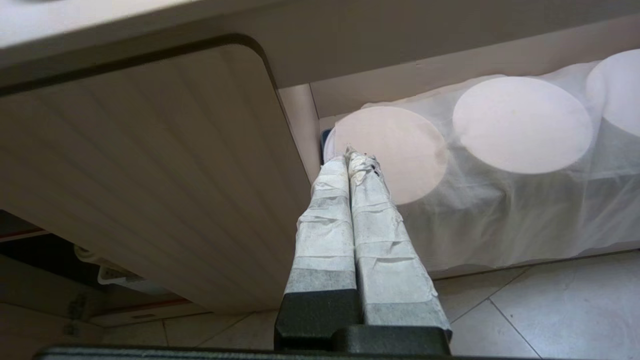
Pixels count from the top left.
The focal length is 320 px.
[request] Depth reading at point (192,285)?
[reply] 0.716 m
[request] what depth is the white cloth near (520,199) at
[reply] 0.575 m
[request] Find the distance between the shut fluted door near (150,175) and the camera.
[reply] 0.374 m
